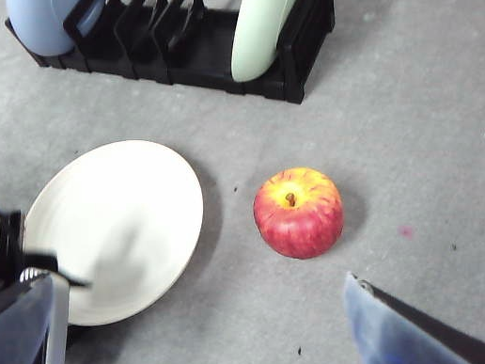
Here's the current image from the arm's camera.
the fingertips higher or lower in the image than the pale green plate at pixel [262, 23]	lower
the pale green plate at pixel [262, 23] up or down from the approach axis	up
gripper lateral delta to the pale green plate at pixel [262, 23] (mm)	45 to the right
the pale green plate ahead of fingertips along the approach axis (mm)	264
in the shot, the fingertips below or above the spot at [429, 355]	above
